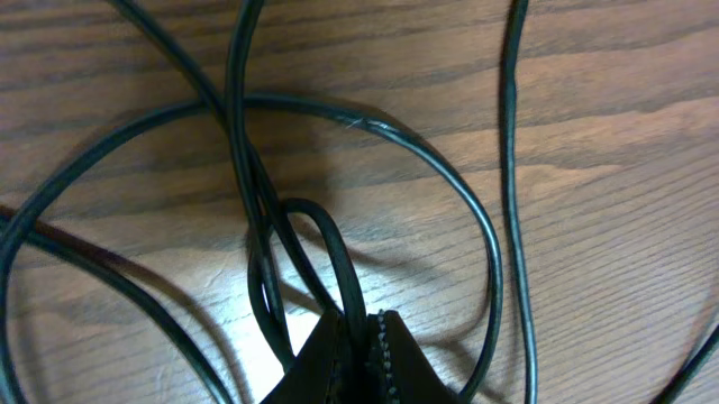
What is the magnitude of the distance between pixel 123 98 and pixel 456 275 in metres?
0.128

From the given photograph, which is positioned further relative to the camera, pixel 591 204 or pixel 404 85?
pixel 591 204

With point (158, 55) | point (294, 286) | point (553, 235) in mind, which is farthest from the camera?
point (553, 235)

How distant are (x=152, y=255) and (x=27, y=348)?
0.046m

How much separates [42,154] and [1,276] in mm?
38

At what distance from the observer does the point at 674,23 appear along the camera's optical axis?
14.6 cm

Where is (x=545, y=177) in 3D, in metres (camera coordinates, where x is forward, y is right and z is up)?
(0.145, 0.073, 0.010)

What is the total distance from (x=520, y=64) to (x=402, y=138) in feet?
0.174

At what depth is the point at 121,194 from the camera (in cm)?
10.9

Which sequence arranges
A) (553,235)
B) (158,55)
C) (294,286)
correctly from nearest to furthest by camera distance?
(158,55) → (294,286) → (553,235)

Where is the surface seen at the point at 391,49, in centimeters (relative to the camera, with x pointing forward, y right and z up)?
(12.0, 1.0, 5.1)

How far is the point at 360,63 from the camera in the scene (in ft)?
0.389

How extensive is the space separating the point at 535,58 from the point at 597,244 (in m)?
0.085

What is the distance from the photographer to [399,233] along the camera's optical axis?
5.28 inches

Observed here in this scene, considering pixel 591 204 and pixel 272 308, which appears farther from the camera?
pixel 591 204

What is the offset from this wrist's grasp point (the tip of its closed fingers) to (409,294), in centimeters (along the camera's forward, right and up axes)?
(4.5, 1.9, -0.2)

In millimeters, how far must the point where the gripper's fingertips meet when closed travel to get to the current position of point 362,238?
41

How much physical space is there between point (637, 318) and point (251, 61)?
204mm

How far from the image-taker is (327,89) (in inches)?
4.64

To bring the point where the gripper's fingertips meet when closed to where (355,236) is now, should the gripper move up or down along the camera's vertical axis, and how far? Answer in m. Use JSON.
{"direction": "up", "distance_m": 0.022}

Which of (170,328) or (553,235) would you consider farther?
(553,235)

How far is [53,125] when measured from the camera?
0.333 feet

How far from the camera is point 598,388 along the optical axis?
177mm

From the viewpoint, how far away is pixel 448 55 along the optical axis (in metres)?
0.125

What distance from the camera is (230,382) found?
5.10 inches

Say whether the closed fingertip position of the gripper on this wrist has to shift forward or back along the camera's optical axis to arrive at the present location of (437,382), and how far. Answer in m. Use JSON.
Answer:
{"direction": "back", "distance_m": 0.034}

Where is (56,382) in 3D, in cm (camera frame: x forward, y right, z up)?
(11.5, -9.7, -5.7)
